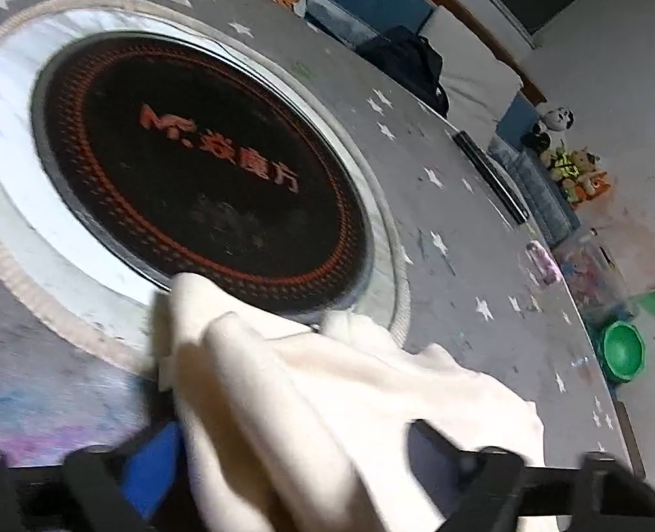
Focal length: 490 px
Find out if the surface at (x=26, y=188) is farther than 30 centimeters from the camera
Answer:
no
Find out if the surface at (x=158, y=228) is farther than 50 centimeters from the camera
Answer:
no
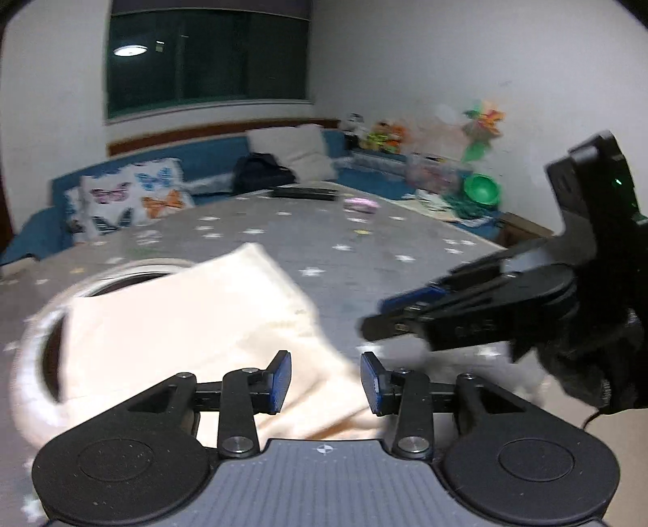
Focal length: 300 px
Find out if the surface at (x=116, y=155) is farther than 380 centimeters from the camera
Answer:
no
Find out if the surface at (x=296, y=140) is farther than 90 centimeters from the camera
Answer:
yes
